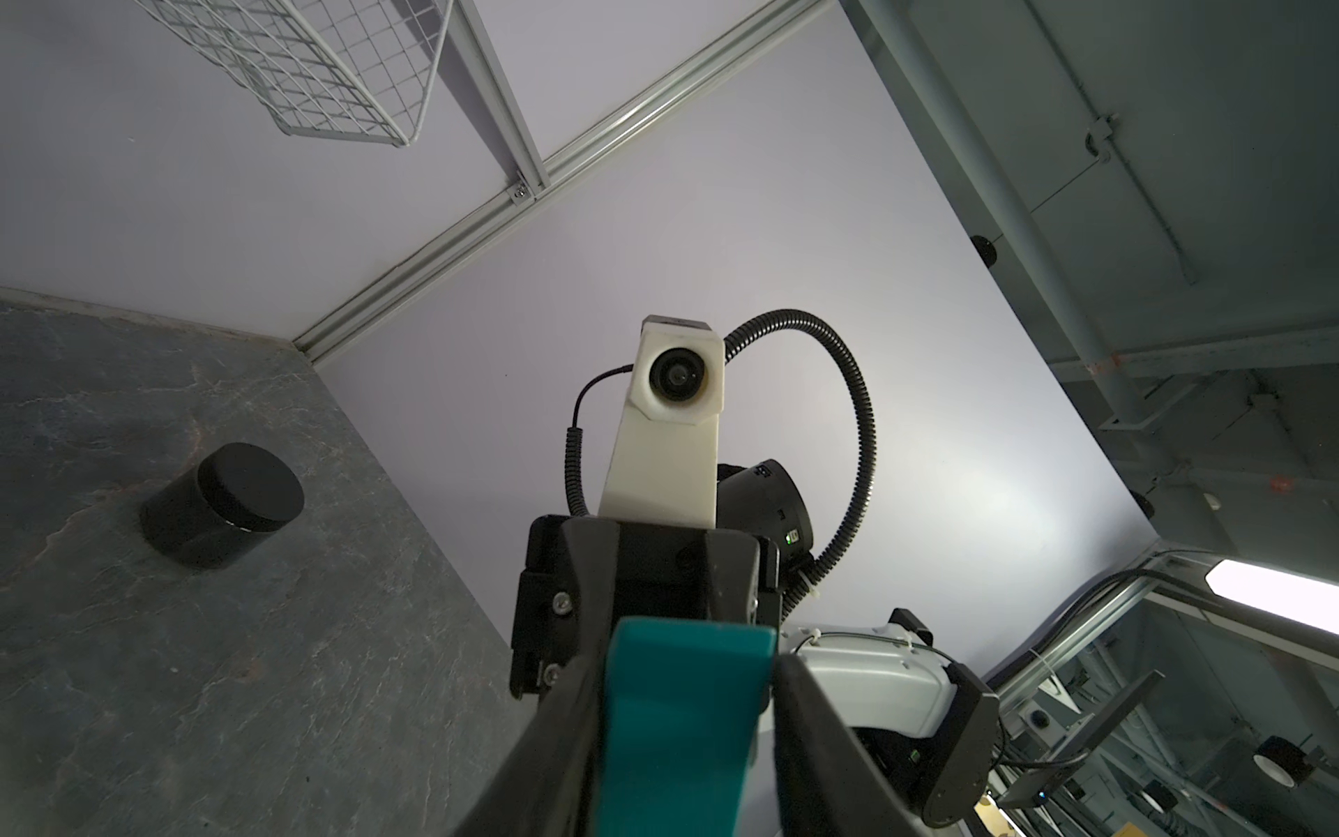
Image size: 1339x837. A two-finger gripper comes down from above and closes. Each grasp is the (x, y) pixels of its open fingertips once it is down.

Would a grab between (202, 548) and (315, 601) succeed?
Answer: No

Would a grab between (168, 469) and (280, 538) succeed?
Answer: Yes

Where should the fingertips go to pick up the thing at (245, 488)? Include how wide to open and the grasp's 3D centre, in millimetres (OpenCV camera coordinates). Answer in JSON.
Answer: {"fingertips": [[174, 461], [278, 548]], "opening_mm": 89, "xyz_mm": [-338, 67, 355]}

